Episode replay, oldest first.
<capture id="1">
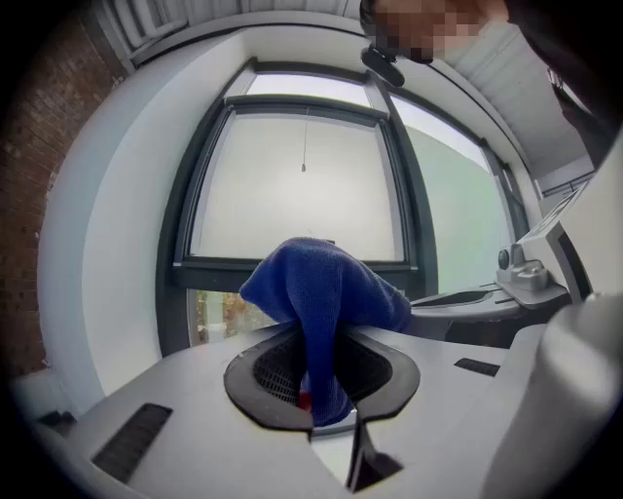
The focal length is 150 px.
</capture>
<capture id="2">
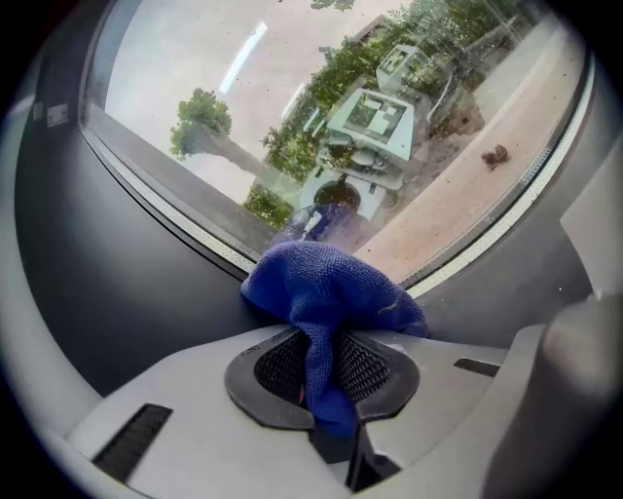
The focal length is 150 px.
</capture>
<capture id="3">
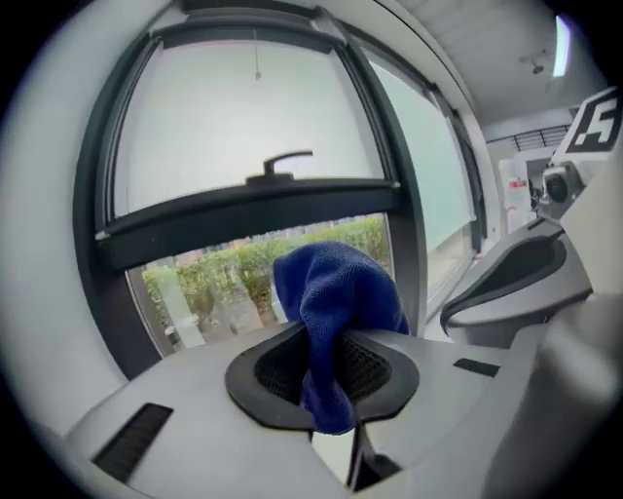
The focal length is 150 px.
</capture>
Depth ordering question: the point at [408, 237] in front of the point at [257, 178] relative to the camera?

No

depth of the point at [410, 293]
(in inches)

Roughly 20.3in.

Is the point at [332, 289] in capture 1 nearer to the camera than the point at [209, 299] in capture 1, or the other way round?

The point at [332, 289] in capture 1 sits closer.

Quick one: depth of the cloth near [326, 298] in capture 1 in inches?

About 3.4in.

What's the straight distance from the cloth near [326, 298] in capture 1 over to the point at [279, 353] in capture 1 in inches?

It comes to 1.6in.

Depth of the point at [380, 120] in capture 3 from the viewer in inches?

Its depth is about 15.7in.

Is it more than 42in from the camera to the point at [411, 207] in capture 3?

No

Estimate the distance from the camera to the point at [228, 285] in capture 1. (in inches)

15.4in.

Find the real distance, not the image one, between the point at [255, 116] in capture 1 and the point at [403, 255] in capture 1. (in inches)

Just about 36.7in.

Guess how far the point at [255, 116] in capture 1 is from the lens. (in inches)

I'd estimate 22.0in.

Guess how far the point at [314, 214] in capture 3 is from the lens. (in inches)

13.5in from the camera.

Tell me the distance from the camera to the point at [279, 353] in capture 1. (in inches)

Around 2.6in.

